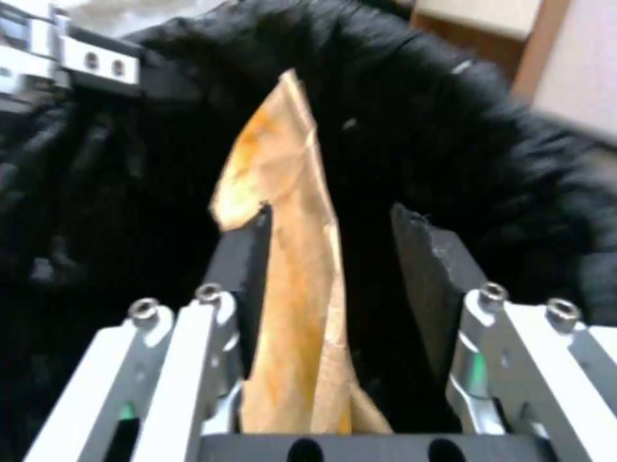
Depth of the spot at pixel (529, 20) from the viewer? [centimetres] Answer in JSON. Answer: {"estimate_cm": 89.6}
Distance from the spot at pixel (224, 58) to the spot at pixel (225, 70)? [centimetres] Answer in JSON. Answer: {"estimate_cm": 0.5}
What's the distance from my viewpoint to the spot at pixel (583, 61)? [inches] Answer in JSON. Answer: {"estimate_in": 42.2}
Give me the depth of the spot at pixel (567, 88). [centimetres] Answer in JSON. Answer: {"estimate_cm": 111.7}
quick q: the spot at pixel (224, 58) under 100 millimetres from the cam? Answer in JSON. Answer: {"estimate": false}
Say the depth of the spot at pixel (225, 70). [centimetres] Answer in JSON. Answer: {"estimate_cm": 18.2}
